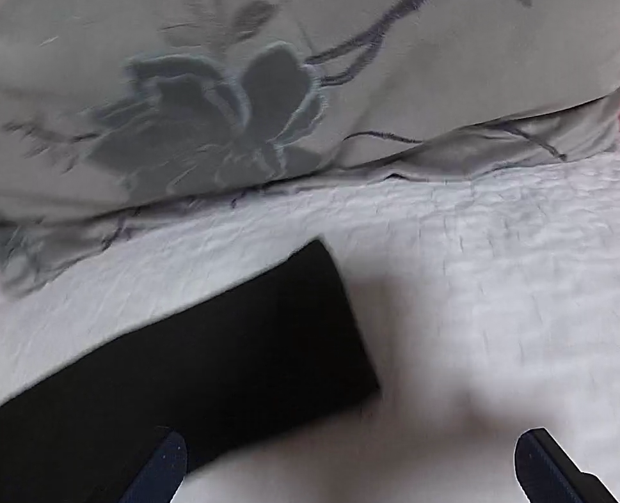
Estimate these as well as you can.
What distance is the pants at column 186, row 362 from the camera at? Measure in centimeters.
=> 22 centimeters
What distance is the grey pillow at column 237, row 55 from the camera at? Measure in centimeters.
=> 19 centimeters
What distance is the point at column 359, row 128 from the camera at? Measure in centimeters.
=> 23 centimeters
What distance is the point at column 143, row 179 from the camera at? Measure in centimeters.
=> 27 centimeters
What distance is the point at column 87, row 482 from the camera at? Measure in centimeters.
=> 19 centimeters
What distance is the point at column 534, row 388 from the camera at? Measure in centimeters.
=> 15 centimeters
